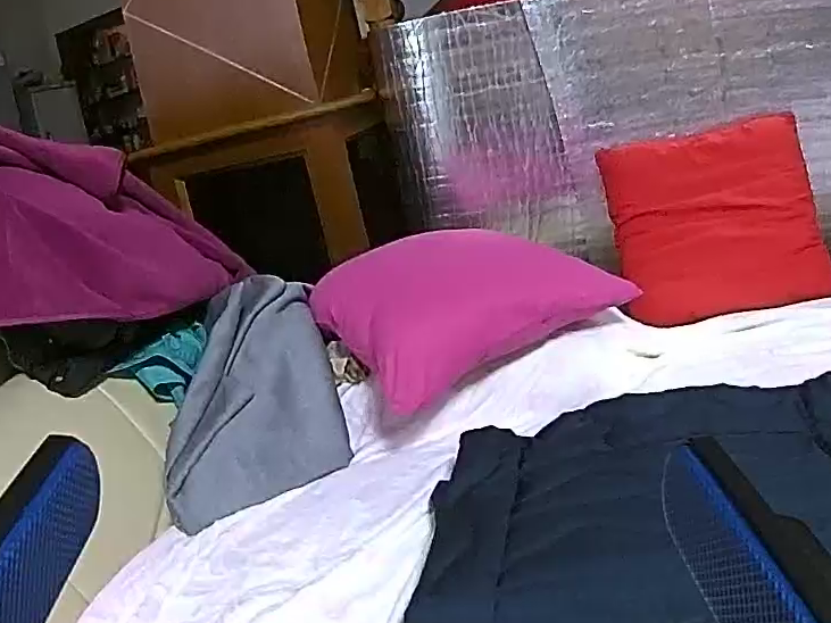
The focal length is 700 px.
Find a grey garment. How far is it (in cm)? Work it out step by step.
Pixel: (251, 397)
Opposite edges: (172, 424), (331, 365)
Span in pixels = √((331 − 172)² + (424 − 365)²) = 170 px
Physical span ≈ 23.4 cm
Depth = focal length × physical span ÷ span in pixels = 700 × 23.4 ÷ 170 = 96.4 cm
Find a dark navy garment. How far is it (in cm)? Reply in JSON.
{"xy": [604, 522], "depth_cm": 53.4}
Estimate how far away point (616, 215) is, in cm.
122.6
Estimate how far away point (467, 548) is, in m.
0.557
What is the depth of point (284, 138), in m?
1.229
